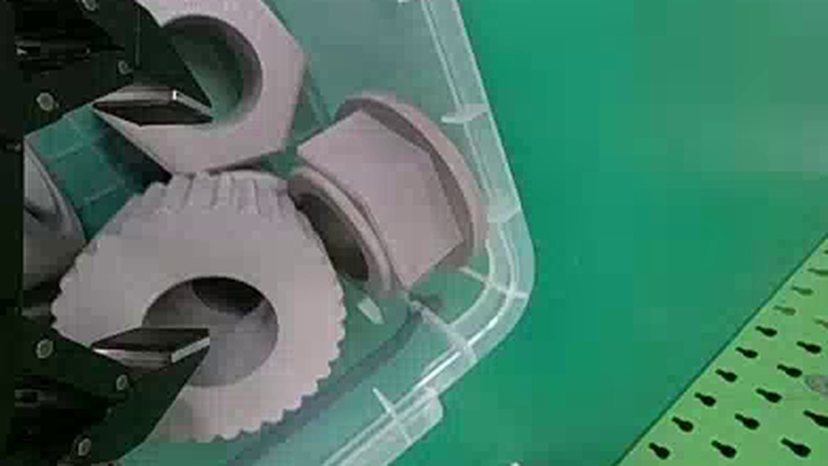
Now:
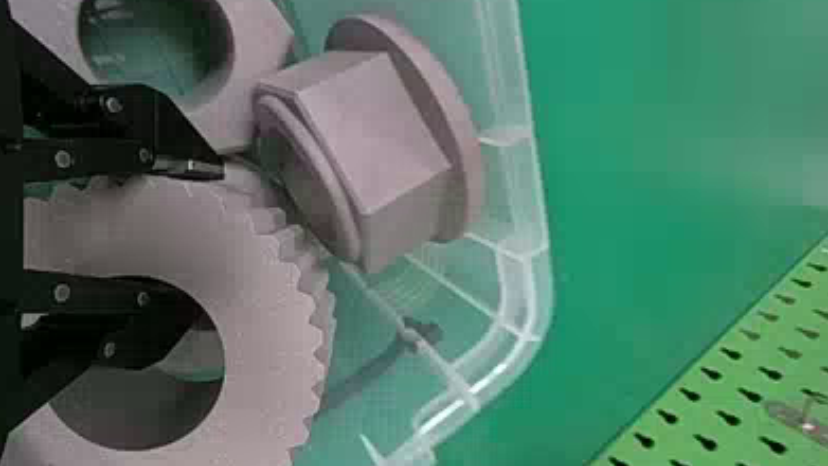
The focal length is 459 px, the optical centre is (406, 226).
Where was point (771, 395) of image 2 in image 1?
[812, 368]
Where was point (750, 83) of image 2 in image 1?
[744, 59]
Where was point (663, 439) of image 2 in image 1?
[703, 421]
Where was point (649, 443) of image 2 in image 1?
[688, 427]
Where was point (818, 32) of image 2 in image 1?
[810, 2]
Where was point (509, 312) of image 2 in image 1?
[497, 275]
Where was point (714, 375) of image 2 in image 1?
[750, 354]
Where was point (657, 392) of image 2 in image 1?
[693, 376]
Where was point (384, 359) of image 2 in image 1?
[394, 329]
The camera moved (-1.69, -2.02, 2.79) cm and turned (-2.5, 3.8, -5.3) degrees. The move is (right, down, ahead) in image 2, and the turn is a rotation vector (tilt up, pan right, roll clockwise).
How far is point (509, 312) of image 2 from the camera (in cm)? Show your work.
Match in image 1: (497, 275)
Lens distortion: small
With the camera's turn undone = (497, 275) rotated by (2.5, -3.8, 5.3) degrees = (462, 261)
Disparity in y = 261 - 312 = -51 px
Pixels from centre = 261 - 226 = 35 px
Depth = (focal length * move down - pixels from centre * move ahead) / disparity = (459 * (-2.02) - 35 * 2.79) / (-51) = (-927.18 - 97.65) / (-51) = -1024.83 / (-51) = 20.1 cm
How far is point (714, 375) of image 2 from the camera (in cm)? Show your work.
Match in image 1: (750, 354)
Lens distortion: small
With the camera's turn undone = (750, 354) rotated by (2.5, -3.8, 5.3) degrees = (690, 356)
Disparity in x = 690 - 714 = -24 px
Pixels from centre = 690 - 406 = 284 px
Depth = (focal length * move right - pixels from centre * move ahead) / disparity = (459 * (-1.69) - 284 * 2.79) / (-24) = (-775.71 - 792.36) / (-24) = -1568.07 / (-24) = 65.3 cm
